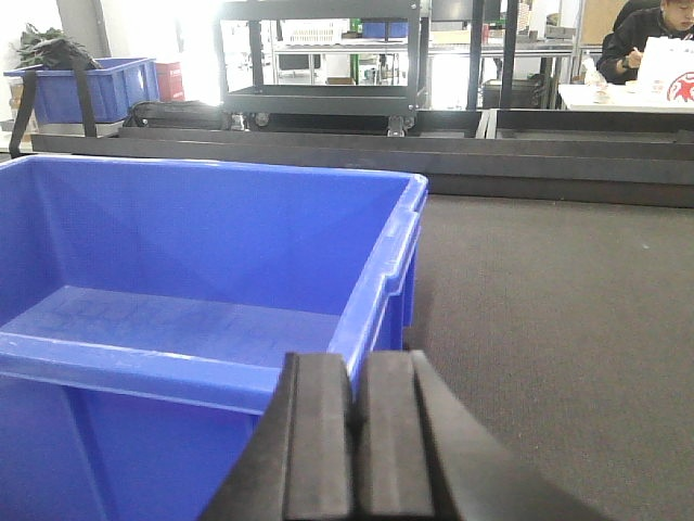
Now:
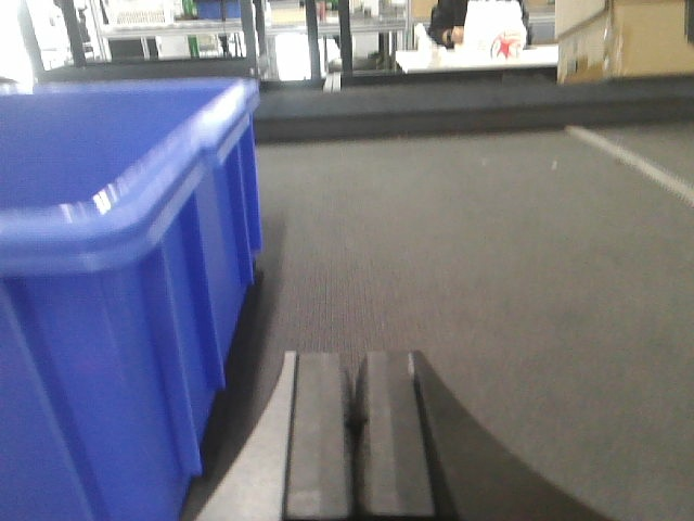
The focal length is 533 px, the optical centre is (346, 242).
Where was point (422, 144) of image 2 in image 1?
[578, 214]
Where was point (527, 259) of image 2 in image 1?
[680, 382]
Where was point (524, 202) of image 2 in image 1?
[685, 306]
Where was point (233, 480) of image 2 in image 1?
on the gripper
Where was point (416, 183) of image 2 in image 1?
[568, 264]
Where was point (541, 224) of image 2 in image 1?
out of view
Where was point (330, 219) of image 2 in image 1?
[475, 294]
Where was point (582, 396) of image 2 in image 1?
out of view
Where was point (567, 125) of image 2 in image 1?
out of view
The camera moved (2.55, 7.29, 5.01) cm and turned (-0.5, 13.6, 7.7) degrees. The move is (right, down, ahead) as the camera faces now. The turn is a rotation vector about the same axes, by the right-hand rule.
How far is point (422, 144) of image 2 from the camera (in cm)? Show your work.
In image 1: (578, 214)
Lens distortion: small
Corrected for the turn = (578, 214) rotated by (0.5, -13.6, -7.7) degrees = (434, 191)
Shift in y = 191 - 144 = 47 px
Pixels from centre = 191 - 242 = -51 px
Depth = (focal length · move down - pixels from centre · move ahead) / shift = (533 · 7.29 - (-51) · 5.01) / 47 = (3885.57 - (-255.51)) / 47 = 4141.08 / 47 = 88.1 cm
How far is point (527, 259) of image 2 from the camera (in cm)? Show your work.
In image 1: (680, 382)
Lens distortion: small
Corrected for the turn = (680, 382) rotated by (0.5, -13.6, -7.7) degrees = (537, 329)
Shift in y = 329 - 259 = 70 px
Pixels from centre = 329 - 242 = 87 px
Depth = (focal length · move down - pixels from centre · move ahead) / shift = (533 · 7.29 - 87 · 5.01) / 70 = (3885.57 - 435.87) / 70 = 3449.7 / 70 = 49.3 cm
